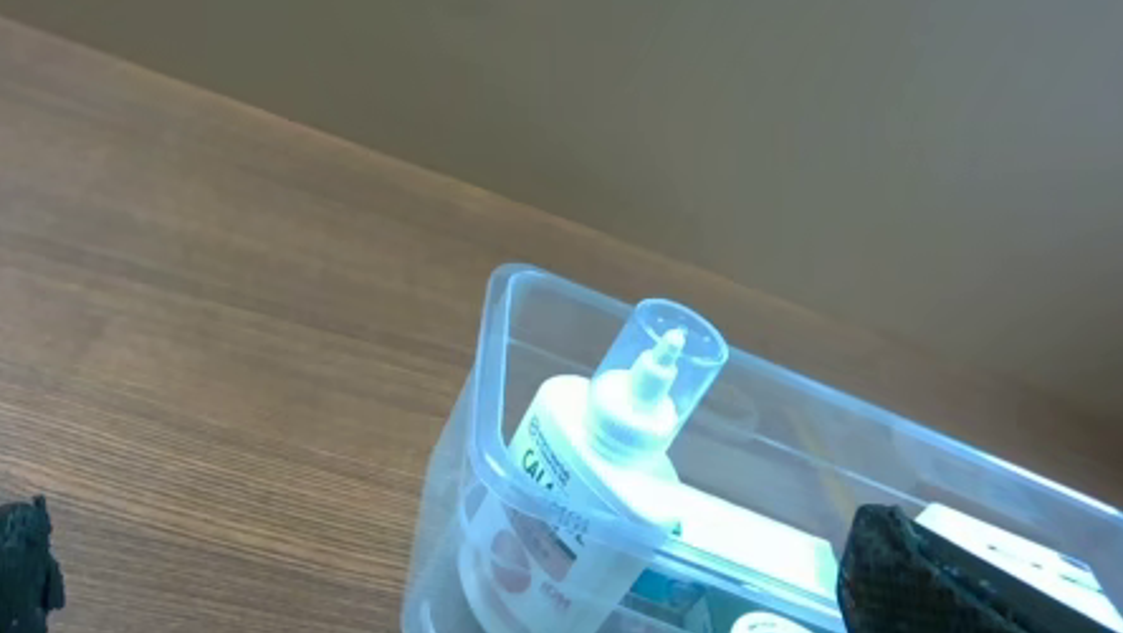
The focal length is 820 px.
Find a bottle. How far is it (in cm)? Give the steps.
Pixel: (547, 568)
Opposite edges: (514, 436), (672, 528)
Size in pixels = sqrt((672 - 514)^2 + (528 - 436)^2) = 183 px
Real size: about 5.4 cm
Distance from the camera = focal length * real size / size in pixels = 820 * 5.4 / 183 = 24.2 cm
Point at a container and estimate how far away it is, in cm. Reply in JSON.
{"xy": [790, 454], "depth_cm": 36.3}
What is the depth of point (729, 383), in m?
0.349
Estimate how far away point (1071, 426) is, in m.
0.707
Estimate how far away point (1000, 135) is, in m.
0.628
